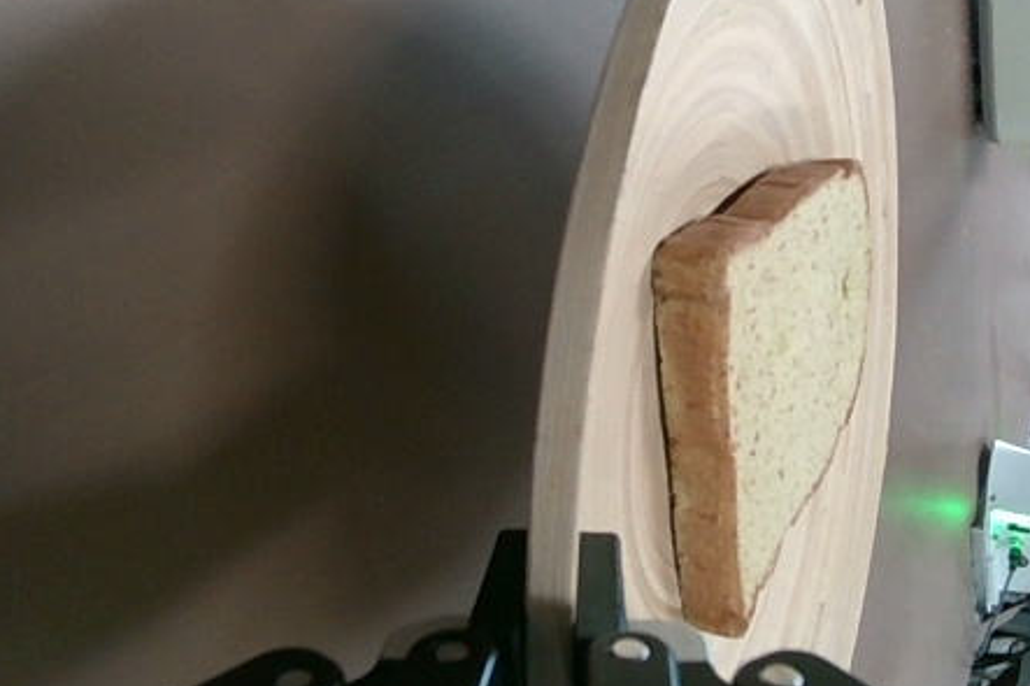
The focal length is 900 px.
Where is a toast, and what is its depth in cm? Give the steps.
Position in the image: (782, 340)
Edges: (761, 173), (761, 594)
Apparent size = 594 - 173 = 421 px
Physical size ~ 12.5 cm
Depth = focal length * physical size / apparent size = 900 * 12.5 / 421 = 26.7 cm
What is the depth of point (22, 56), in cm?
16.9
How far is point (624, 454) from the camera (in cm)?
21.7
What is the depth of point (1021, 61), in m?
1.014
